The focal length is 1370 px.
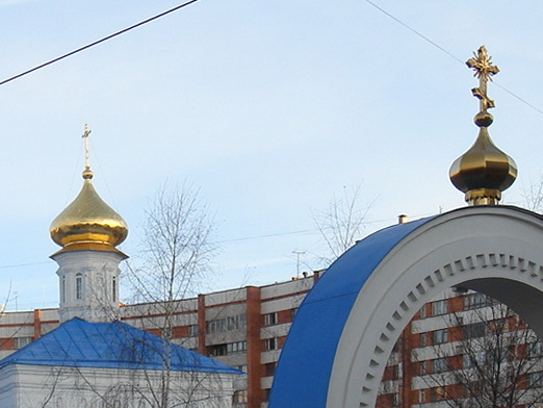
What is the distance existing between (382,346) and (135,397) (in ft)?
95.9

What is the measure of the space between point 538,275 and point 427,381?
5837cm

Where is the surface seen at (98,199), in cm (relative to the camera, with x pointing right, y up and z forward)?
(-663, 18, 5210)

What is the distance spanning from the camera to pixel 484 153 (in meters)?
14.6

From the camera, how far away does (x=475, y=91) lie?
15.0 meters

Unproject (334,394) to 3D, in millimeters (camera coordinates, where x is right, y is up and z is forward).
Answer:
(577, -1752, 12541)

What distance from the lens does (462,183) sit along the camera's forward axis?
14727mm

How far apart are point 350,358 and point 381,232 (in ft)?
4.95

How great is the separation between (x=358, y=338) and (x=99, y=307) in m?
38.1

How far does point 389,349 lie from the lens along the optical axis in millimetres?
13008

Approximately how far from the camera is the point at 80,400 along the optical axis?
46.0m

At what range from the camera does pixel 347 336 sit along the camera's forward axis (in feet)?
41.8

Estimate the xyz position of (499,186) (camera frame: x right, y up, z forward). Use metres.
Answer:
(2.39, 0.17, 14.67)

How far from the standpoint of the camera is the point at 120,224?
171 feet

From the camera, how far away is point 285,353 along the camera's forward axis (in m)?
13.5

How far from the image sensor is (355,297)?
504 inches

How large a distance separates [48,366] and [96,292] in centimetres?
667

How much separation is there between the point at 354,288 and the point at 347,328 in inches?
15.3
